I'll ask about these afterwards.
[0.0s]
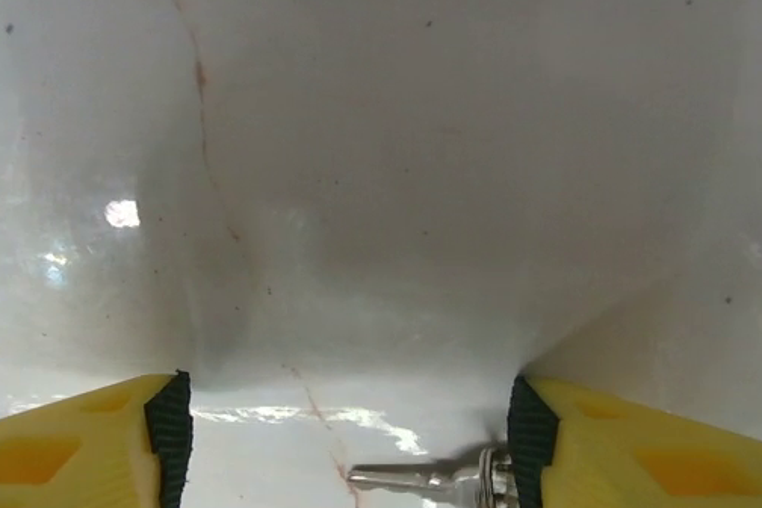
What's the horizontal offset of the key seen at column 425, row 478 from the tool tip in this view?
right 0.5 in

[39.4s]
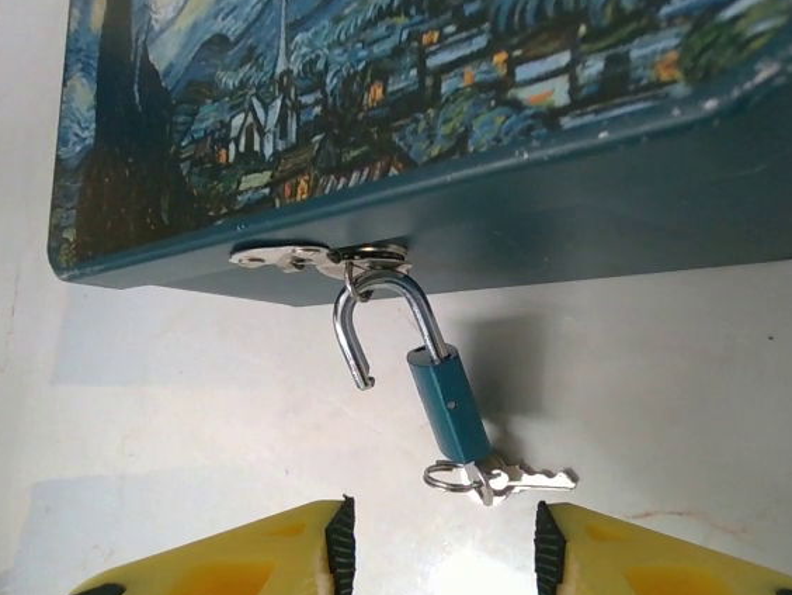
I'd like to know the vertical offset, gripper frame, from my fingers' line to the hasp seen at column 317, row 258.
up 1.6 in

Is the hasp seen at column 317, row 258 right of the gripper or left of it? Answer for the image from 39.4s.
left

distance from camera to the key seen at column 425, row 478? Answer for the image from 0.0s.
4.0 in

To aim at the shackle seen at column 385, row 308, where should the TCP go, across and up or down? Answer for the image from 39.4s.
left 0.7 in; up 0.1 in

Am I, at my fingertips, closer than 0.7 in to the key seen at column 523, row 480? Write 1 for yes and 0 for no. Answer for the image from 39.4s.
0

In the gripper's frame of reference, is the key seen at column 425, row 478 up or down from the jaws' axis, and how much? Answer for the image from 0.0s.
down 0.7 in

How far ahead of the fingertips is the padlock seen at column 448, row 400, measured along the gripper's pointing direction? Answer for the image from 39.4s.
1.2 in

